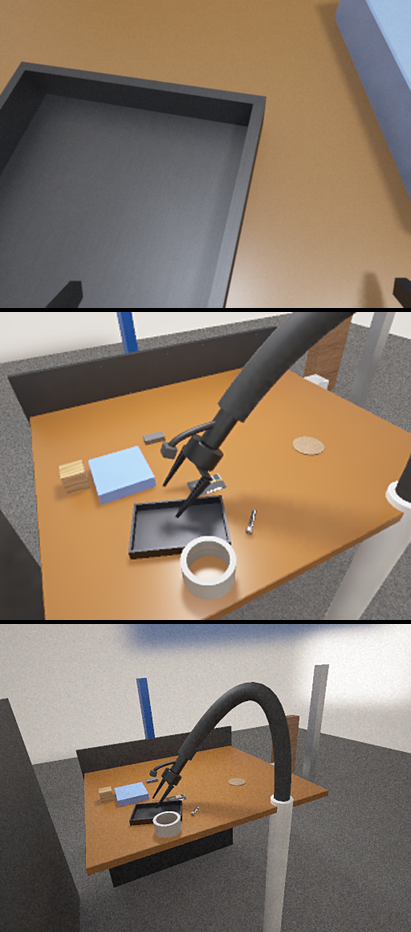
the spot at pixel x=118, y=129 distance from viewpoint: 163mm
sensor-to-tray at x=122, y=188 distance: 148mm
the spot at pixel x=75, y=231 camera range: 141mm
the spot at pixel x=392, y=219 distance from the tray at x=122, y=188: 119mm
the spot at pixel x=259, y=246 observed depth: 133mm
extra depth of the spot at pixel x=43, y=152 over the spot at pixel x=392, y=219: 29mm
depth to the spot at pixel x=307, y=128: 156mm
